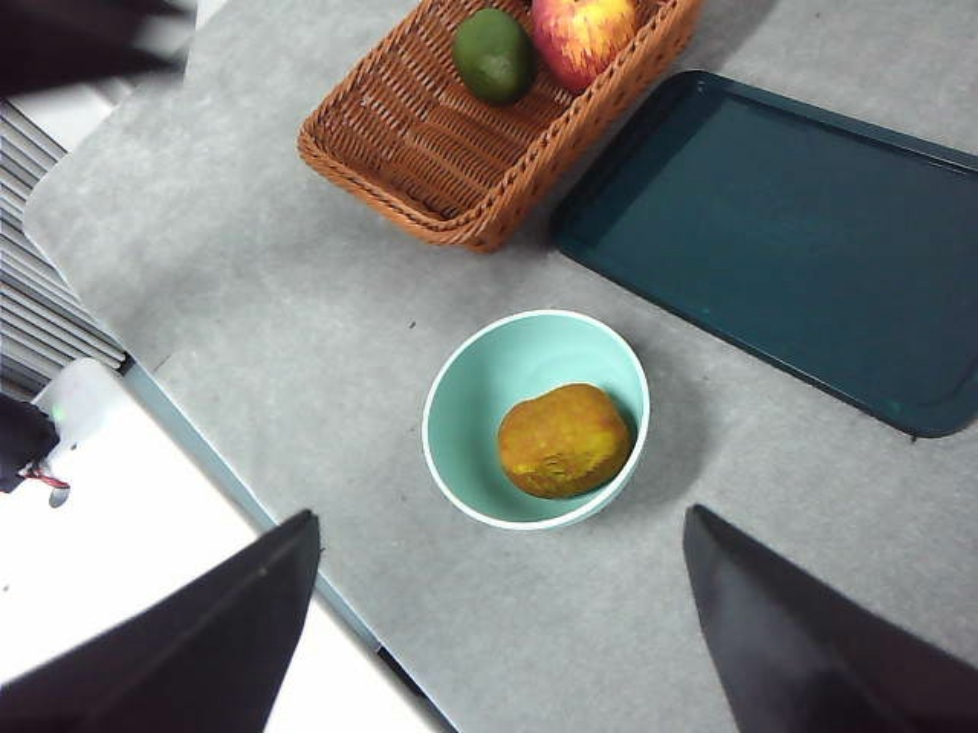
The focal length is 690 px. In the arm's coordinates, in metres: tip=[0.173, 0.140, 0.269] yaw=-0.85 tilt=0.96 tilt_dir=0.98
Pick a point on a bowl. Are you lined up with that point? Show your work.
Bowl: at (460, 414)
Spot straight below the gripper: (684, 687)
Error right in the picture ≈ -0.100 m
Error up in the picture ≈ 0.139 m
Picture right, in the arm's axes = (cos(yaw), sin(yaw)) = (cos(-0.85), sin(-0.85)) = (0.660, -0.751)
Picture up, in the arm's axes = (-sin(yaw), cos(yaw)) = (0.751, 0.660)
Move = error right × picture right + error up × picture up = -0.100 × (0.660, -0.751) + 0.139 × (0.751, 0.660) = (0.038, 0.167) m
Goal = tip + move = (0.173, 0.140) + (0.038, 0.167) = (0.211, 0.307) m
Distance to move = √(0.038² + 0.167²) = 0.171 m
Lined up (within 0.02 m)? 0.171 ≥ 0.02, so no
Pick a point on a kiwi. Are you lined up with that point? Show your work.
Kiwi: at (564, 440)
Spot straight below the gripper: (684, 687)
Error right in the picture ≈ -0.038 m
Error up in the picture ≈ 0.109 m
Picture right, in the arm's axes = (cos(yaw), sin(yaw)) = (cos(-0.85), sin(-0.85)) = (0.660, -0.751)
Picture up, in the arm's axes = (-sin(yaw), cos(yaw)) = (0.751, 0.660)
Move = error right × picture right + error up × picture up = -0.038 × (0.660, -0.751) + 0.109 × (0.751, 0.660) = (0.057, 0.100) m
Goal = tip + move = (0.173, 0.140) + (0.057, 0.100) = (0.230, 0.240) m
Distance to move = √(0.057² + 0.100²) = 0.115 m
Lined up (within 0.02 m)? 0.115 ≥ 0.02, so no
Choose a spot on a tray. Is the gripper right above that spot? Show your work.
Tray: at (780, 229)
Spot straight below the gripper: (684, 687)
Error right in the picture ≈ 0.089 m
Error up in the picture ≈ 0.242 m
Picture right, in the arm's axes = (cos(yaw), sin(yaw)) = (cos(-0.85), sin(-0.85)) = (0.660, -0.751)
Picture up, in the arm's axes = (-sin(yaw), cos(yaw)) = (0.751, 0.660)
Move = error right × picture right + error up × picture up = 0.089 × (0.660, -0.751) + 0.242 × (0.751, 0.660) = (0.240, 0.093) m
Goal = tip + move = (0.173, 0.140) + (0.240, 0.093) = (0.413, 0.233) m
Distance to move = √(0.240² + 0.093²) = 0.257 m
Lined up (within 0.02 m)? 0.257 ≥ 0.02, so no
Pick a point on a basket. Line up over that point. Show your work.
Basket: at (445, 153)
Spot straight below the gripper: (684, 687)
Error right in the picture ≈ -0.124 m
Error up in the picture ≈ 0.367 m
Picture right, in the arm's axes = (cos(yaw), sin(yaw)) = (cos(-0.85), sin(-0.85)) = (0.660, -0.751)
Picture up, in the arm's axes = (-sin(yaw), cos(yaw)) = (0.751, 0.660)
Move = error right × picture right + error up × picture up = -0.124 × (0.660, -0.751) + 0.367 × (0.751, 0.660) = (0.194, 0.335) m
Goal = tip + move = (0.173, 0.140) + (0.194, 0.335) = (0.367, 0.475) m
Distance to move = √(0.194² + 0.335²) = 0.387 m
Lined up already (within 0.02 m)? 0.387 ≥ 0.02, so no
